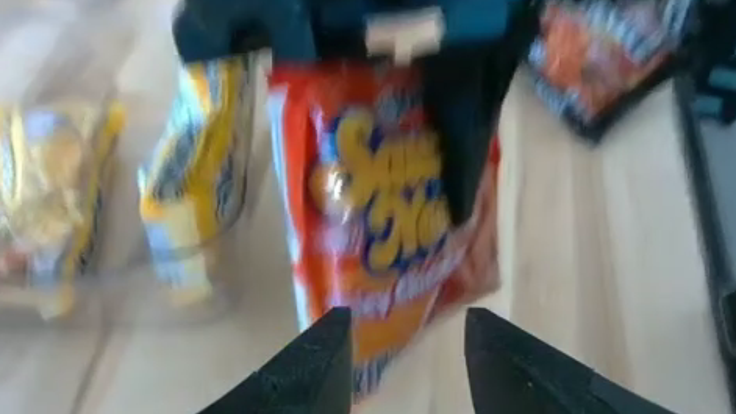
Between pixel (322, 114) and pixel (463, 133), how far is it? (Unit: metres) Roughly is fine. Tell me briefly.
The Euclidean distance from pixel (463, 133) to pixel (322, 114) measures 0.05 metres.
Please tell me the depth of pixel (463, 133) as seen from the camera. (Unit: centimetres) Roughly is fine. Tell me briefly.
The range from the camera to pixel (463, 133) is 18 centimetres.
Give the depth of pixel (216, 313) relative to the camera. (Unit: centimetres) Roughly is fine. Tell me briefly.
The distance from the camera to pixel (216, 313) is 30 centimetres.
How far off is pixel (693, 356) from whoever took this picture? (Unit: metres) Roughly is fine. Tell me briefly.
Along the camera's viewing axis, pixel (693, 356) is 0.32 metres out.
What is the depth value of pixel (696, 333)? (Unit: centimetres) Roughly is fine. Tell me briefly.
Pixel (696, 333) lies at roughly 33 centimetres from the camera.
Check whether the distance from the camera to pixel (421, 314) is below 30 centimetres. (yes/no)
Yes.
